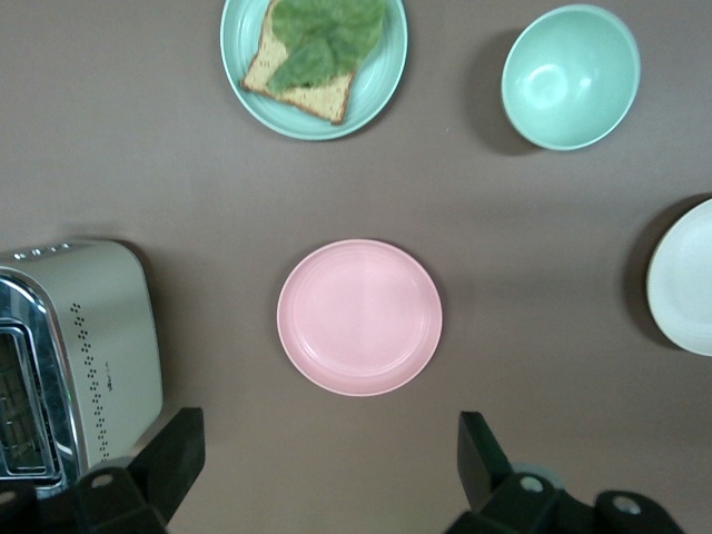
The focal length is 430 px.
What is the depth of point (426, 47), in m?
0.472
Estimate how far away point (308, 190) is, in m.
0.509
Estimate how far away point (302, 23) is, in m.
0.439
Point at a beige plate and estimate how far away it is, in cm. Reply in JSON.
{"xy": [684, 279], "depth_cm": 49.8}
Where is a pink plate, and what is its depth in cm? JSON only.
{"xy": [358, 317], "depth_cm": 54.0}
